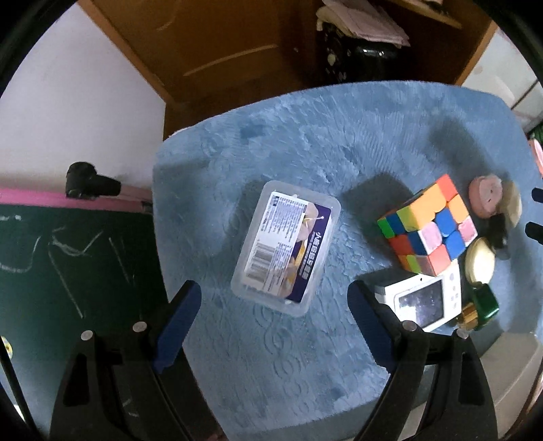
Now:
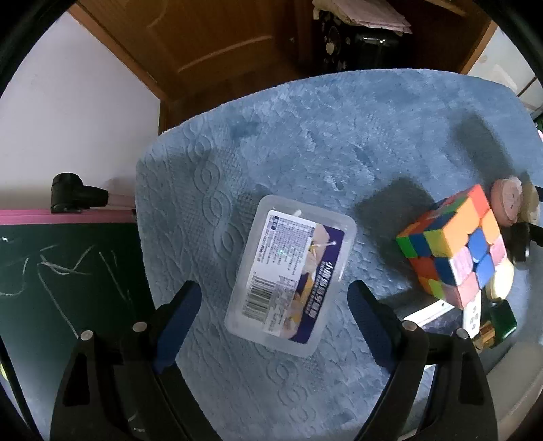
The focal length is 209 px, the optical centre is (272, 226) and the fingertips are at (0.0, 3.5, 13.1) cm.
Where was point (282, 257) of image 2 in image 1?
[281, 228]
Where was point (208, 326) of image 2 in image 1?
[213, 297]
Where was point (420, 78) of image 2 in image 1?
[406, 89]
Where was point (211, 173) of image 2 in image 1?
[223, 165]
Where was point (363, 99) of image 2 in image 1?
[353, 108]
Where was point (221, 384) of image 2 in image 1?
[221, 356]
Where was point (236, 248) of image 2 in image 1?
[242, 227]
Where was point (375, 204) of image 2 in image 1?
[359, 194]
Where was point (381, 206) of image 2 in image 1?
[364, 196]
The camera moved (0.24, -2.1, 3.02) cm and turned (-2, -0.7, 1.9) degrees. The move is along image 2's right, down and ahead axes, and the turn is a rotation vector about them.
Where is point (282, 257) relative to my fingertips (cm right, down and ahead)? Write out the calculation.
Match in image 1: (281, 228)
Lens distortion: small
Corrected for the turn = (281, 228) rotated by (2, 0.7, -1.9) degrees = (284, 220)
Parallax in y = 220 - 257 = -37 px
Pixels from centre = 220 - 226 = -6 px
Depth = (focal length * move down - pixels from centre * move ahead) / parallax = (209 * (-2.1) - (-6) * 3.02) / (-37) = (-438.9 - (-18.12)) / (-37) = -420.78 / (-37) = 11.4 cm
Right of the camera = (x - centre x) * depth / focal length = (282 - 272) * 11.4 / 209 = 0.5 cm
Down from the camera = (y - centre y) * depth / focal length = (257 - 226) * 11.4 / 209 = 1.7 cm
From the fingertips = (right, down, depth) - fingertips = (0.5, 1.7, 11.4) - (0.0, 3.5, 13.1) = (0.5, -1.8, -1.7) cm
Between the fingers? no
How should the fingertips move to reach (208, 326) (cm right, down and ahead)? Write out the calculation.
Match in image 1: (213, 297)
Lens distortion: too large to triangulate
Estimated depth ≈ 14.9 cm
Right of the camera ≈ -5.1 cm
Down from the camera ≈ 8.0 cm
From the fingertips = (right, down, depth) - fingertips = (-5.1, 8.0, 14.9) - (0.0, 3.5, 13.1) = (-5.1, 4.5, 1.8) cm
Between the fingers? no
